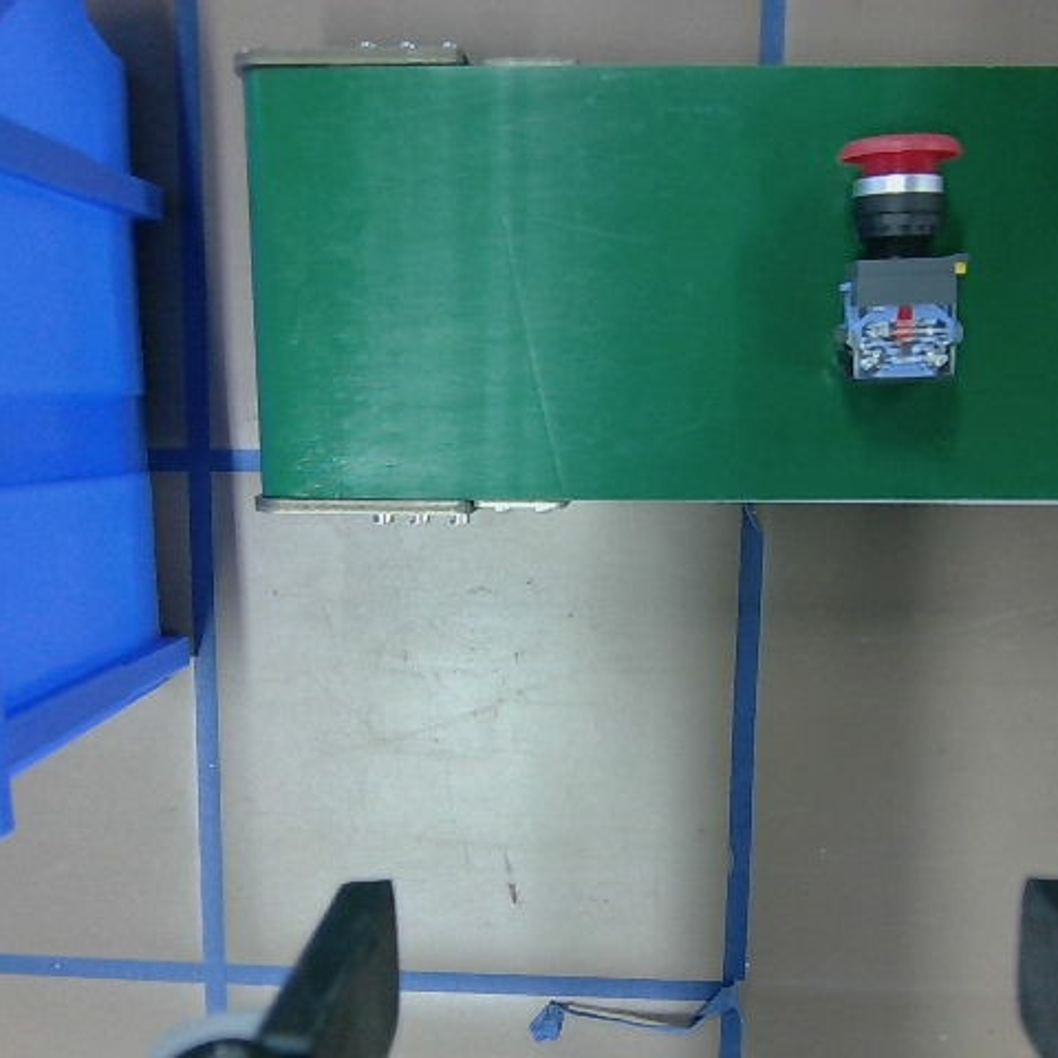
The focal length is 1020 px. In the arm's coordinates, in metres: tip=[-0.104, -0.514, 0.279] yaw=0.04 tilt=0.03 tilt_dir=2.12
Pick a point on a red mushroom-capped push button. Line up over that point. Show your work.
Red mushroom-capped push button: pixel (904, 153)
Going straight down, the gripper lands at: (683, 609)
Error right in the image ≈ 0.072 m
Error up in the image ≈ 0.163 m
Image right, in the arm's axes = (cos(yaw), sin(yaw)) = (cos(0.04), sin(0.04)) = (0.999, 0.040)
Image up, in the arm's axes = (-sin(yaw), cos(yaw)) = (-0.040, 0.999)
Move = error right × image right + error up × image up = 0.072 × (0.999, 0.040) + 0.163 × (-0.040, 0.999) = (0.065, 0.166) m
Goal = tip + move = (-0.104, -0.514) + (0.065, 0.166) = (-0.039, -0.348) m
Distance to move = √(0.065² + 0.166²) = 0.178 m
Already lined up (within 0.02 m)? 0.178 ≥ 0.02, so no
